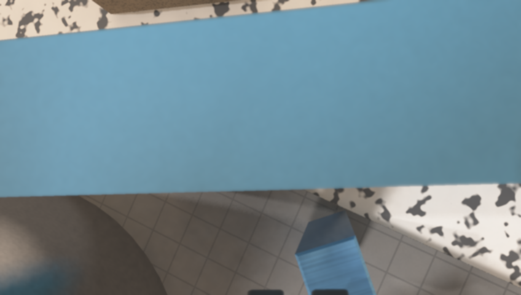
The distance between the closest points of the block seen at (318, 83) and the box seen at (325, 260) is 0.016 metres.
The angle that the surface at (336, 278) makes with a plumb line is 90°.
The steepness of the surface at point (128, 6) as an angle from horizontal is 90°.
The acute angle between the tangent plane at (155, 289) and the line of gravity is 5°.
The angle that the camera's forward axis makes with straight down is 11°.
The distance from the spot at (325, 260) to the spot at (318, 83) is 0.070 metres.
